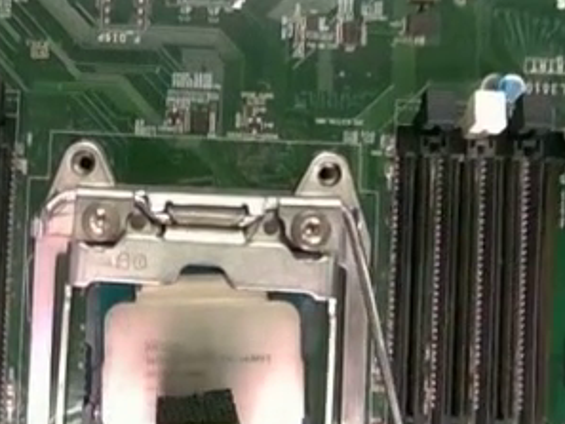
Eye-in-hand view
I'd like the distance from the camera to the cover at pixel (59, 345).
approx. 16.6 centimeters

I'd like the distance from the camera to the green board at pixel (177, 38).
approx. 16.9 centimeters

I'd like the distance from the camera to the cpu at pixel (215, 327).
approx. 16.7 centimeters

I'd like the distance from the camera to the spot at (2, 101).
approx. 14.7 centimeters

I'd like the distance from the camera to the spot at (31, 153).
approx. 16.4 centimeters

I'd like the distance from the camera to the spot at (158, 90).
approx. 16.9 centimeters

